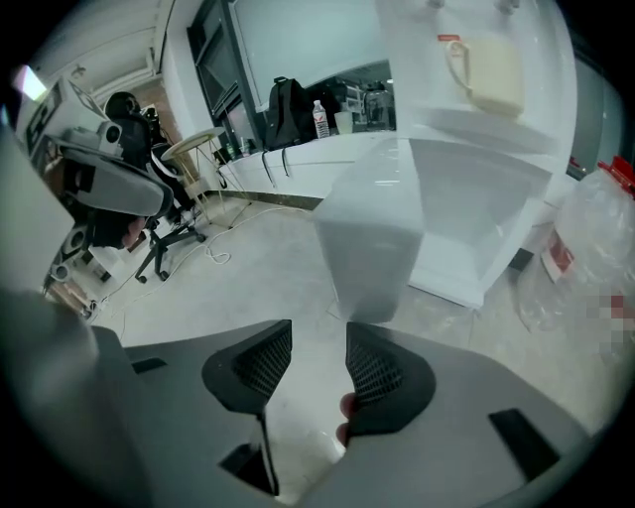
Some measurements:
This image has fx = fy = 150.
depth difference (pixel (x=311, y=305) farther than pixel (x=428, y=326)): 14 centimetres
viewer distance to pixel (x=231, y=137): 152 centimetres
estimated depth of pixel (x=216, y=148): 145 centimetres
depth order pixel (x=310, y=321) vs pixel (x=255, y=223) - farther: pixel (x=255, y=223)
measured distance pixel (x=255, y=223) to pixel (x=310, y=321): 78 centimetres
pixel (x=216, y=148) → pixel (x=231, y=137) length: 25 centimetres
